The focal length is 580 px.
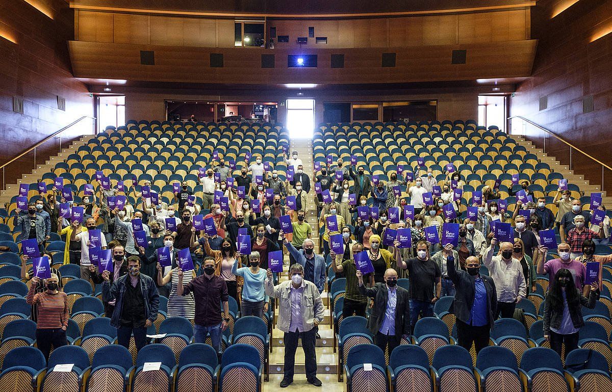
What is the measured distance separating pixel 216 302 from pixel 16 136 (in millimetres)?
9831

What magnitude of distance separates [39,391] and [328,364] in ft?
9.48

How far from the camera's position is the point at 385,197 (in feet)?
33.3

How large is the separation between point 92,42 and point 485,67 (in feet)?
37.0

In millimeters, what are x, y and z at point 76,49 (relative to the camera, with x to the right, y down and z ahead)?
(-6442, -4113, 16391)

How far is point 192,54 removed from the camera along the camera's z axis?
56.5 feet

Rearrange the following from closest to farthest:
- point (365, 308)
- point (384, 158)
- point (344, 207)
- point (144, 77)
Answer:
point (365, 308), point (344, 207), point (384, 158), point (144, 77)

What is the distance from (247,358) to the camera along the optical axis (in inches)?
216

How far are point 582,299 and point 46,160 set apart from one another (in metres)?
12.9

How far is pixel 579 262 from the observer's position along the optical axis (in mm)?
6023

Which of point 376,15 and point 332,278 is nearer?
point 332,278

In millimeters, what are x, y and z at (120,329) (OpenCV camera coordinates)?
(-1813, 1298, 5688)

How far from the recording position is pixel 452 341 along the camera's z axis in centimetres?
591

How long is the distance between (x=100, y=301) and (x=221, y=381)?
2140mm

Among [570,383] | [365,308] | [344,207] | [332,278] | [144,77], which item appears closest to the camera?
[570,383]

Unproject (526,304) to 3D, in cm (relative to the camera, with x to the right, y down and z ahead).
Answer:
(248, 122, 655)

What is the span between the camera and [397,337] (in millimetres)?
5711

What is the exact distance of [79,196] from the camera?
10.8 m

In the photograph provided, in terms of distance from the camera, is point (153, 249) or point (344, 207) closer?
point (153, 249)

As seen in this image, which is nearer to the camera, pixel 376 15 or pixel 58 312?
pixel 58 312

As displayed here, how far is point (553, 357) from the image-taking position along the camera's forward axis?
17.5ft

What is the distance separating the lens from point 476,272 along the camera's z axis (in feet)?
18.7

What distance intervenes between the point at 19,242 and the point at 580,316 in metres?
7.80
